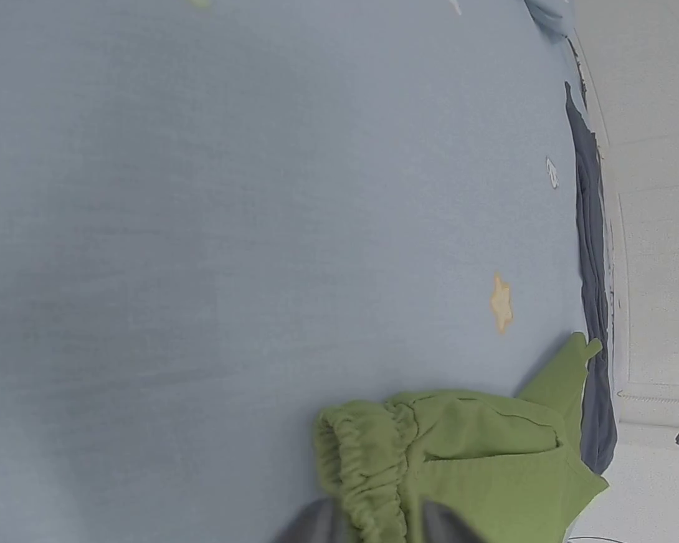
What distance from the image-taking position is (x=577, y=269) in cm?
36.4

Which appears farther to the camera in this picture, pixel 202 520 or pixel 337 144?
pixel 337 144

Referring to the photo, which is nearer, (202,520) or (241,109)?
(202,520)

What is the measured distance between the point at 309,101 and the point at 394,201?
5.0cm

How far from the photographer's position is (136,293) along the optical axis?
70 millimetres

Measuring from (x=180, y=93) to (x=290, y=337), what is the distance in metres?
0.076

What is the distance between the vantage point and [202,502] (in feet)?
0.224

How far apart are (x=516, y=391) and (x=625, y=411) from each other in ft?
2.592

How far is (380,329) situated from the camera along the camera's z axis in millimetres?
118

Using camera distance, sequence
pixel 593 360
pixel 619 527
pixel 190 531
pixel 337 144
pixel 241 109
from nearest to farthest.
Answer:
pixel 190 531, pixel 241 109, pixel 337 144, pixel 593 360, pixel 619 527

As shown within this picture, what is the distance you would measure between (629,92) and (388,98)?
0.957m

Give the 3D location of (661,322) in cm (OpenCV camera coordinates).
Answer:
(78.0, 8.6, 55.5)

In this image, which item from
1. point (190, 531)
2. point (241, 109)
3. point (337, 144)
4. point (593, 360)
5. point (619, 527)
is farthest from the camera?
point (619, 527)

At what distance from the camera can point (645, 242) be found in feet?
1.963

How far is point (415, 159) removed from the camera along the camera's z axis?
0.481 feet

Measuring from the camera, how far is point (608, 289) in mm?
611

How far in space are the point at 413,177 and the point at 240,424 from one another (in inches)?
4.79

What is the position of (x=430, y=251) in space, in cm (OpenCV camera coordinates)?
(4.1, -1.0, 14.5)

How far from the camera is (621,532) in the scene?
51.5cm

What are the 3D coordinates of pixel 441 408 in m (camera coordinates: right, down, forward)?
(0.036, 0.047, 0.103)

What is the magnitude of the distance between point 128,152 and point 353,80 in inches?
3.60

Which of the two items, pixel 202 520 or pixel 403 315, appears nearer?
pixel 202 520

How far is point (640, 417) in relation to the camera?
563 millimetres
